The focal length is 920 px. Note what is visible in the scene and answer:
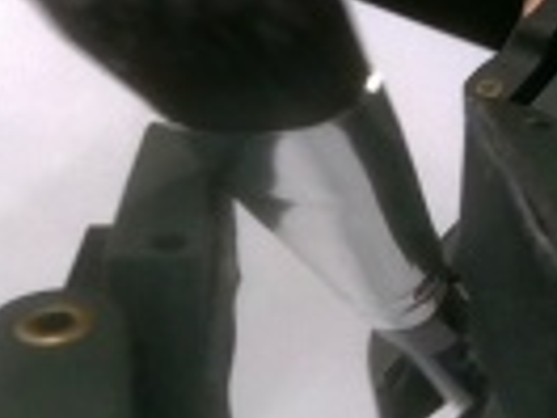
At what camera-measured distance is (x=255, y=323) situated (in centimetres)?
29.0

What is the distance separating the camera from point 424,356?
0.142 meters

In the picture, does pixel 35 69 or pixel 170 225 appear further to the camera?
pixel 35 69

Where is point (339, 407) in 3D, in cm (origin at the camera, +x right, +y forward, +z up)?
(1.7, 27.2, -5.7)

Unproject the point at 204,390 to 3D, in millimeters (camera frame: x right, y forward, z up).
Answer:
(-6, 77, -15)

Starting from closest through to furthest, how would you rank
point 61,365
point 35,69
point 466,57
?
point 61,365, point 35,69, point 466,57

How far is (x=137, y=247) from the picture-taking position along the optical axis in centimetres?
7.5

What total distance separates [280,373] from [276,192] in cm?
19.0

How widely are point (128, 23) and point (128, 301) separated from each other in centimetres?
2.3

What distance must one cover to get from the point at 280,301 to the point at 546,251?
0.222m

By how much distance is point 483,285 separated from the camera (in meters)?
0.108

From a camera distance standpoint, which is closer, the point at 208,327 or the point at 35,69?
the point at 208,327

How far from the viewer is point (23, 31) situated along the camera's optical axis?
0.398 m

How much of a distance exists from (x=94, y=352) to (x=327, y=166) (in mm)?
32

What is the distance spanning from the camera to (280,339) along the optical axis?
0.287 metres

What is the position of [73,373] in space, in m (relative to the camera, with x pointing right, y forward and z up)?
(-0.014, 0.065, -0.011)

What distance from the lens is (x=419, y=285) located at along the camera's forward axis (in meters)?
0.120

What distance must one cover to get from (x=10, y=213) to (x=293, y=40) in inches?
9.59

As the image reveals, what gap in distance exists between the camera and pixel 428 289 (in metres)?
0.124

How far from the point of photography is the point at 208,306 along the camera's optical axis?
0.250 feet

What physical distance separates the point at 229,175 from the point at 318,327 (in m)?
0.210

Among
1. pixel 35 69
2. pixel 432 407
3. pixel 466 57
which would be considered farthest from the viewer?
pixel 466 57

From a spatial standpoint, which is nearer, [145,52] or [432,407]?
[145,52]
